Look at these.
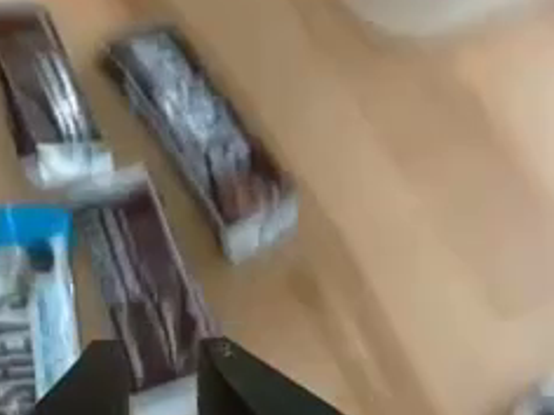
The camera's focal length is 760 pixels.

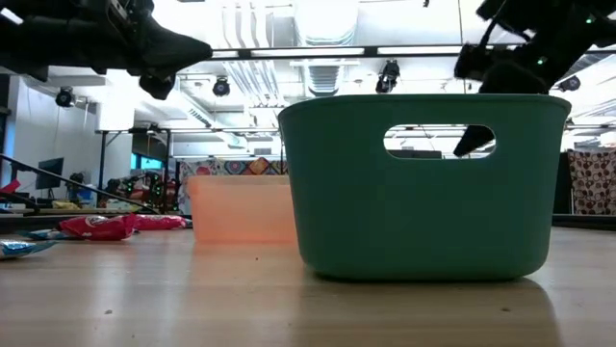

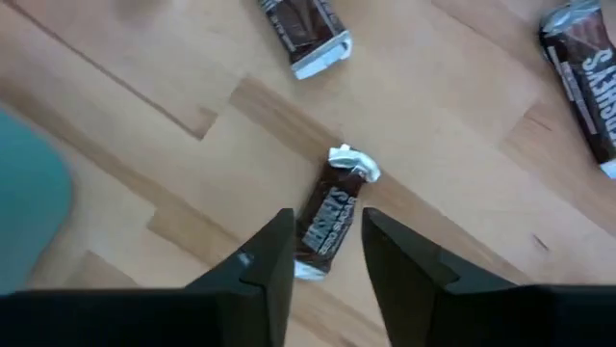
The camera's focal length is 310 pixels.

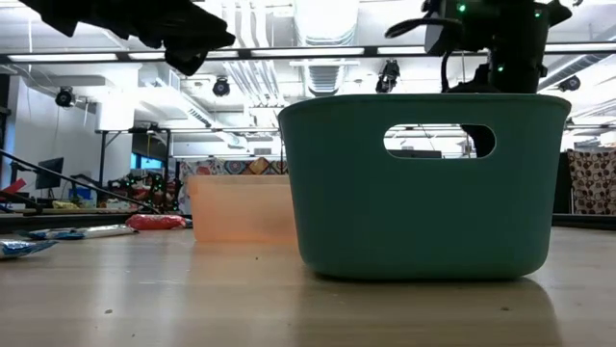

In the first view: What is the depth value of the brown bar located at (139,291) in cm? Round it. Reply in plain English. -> The camera sees the brown bar located at (139,291) at a depth of 21 centimeters.
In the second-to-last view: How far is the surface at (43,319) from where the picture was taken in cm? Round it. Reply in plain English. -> Looking through the camera, the surface at (43,319) is about 3 centimeters away.
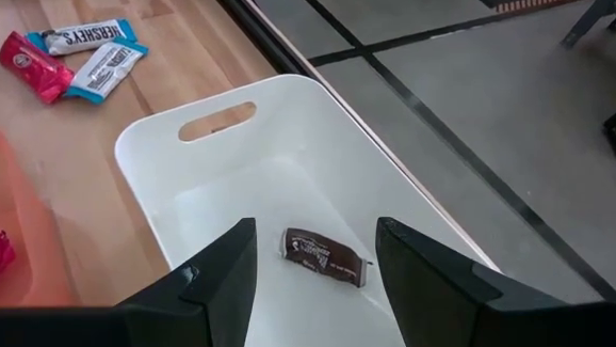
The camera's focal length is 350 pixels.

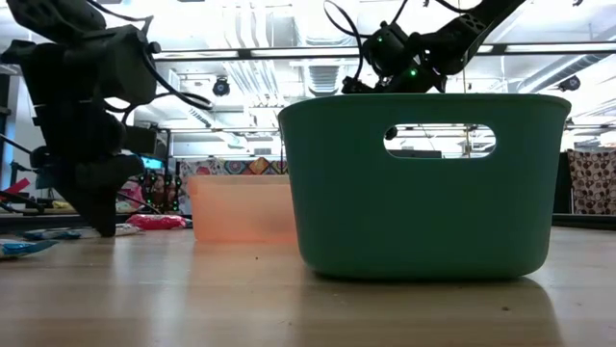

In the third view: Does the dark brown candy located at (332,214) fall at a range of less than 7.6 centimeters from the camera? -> no
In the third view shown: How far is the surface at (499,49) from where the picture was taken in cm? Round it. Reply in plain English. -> The camera depth at the surface at (499,49) is 16 centimeters.
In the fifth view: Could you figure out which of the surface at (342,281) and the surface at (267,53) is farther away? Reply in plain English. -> Comparing the surface at (342,281) with the surface at (267,53), the object at greater depth is the surface at (267,53).
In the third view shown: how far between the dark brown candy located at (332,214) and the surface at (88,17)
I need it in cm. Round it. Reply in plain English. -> The surface at (88,17) lies at a distance from the dark brown candy located at (332,214) of about 16 centimeters.
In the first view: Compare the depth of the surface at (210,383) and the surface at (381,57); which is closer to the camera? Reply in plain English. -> Between the surface at (381,57) and the surface at (210,383), the nearer to the camera turns out to be the surface at (210,383).
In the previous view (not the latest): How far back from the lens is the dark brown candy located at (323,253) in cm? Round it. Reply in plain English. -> In camera coordinates, the dark brown candy located at (323,253) has a depth of 23 centimeters.
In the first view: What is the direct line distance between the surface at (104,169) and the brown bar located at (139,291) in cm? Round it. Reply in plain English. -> Taking depth into account, the surface at (104,169) and the brown bar located at (139,291) are 4 centimeters apart.
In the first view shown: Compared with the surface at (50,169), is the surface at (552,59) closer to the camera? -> no
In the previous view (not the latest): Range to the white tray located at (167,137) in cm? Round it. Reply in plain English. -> The white tray located at (167,137) has a depth from the camera of 21 centimeters.
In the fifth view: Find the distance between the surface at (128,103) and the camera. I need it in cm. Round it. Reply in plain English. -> The camera sees the surface at (128,103) at a depth of 31 centimeters.
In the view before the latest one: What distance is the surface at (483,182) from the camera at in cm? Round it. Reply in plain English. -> The surface at (483,182) sits 152 centimeters from the camera.
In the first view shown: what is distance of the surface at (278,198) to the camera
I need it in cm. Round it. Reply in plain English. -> The distance from the camera to the surface at (278,198) is 23 centimeters.
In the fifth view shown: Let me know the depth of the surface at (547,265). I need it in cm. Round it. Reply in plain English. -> The surface at (547,265) appears at a camera distance of 133 centimeters.
